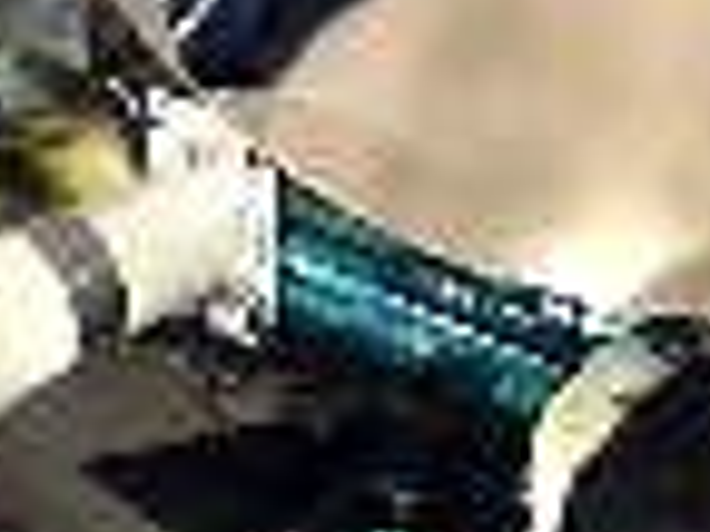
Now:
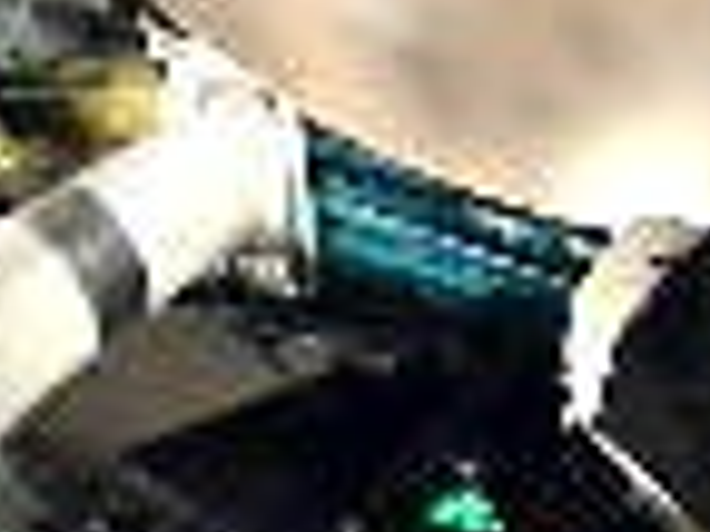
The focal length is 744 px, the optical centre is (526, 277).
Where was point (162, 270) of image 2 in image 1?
[139, 301]
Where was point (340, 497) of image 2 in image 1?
[280, 515]
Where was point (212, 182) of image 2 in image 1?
[189, 228]
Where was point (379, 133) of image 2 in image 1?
[346, 196]
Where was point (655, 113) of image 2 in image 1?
[581, 190]
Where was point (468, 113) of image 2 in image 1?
[428, 182]
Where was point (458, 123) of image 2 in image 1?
[419, 189]
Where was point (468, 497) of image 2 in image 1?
out of view
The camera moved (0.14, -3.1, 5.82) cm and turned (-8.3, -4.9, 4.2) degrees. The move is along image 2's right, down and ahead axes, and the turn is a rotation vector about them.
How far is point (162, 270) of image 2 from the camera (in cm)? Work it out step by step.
Same point in image 1: (139, 301)
Lens distortion: too large to triangulate
Depth ~ 41.0 cm
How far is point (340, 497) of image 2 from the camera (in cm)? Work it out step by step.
Same point in image 1: (280, 515)
Lens distortion: too large to triangulate
Depth ~ 42.3 cm
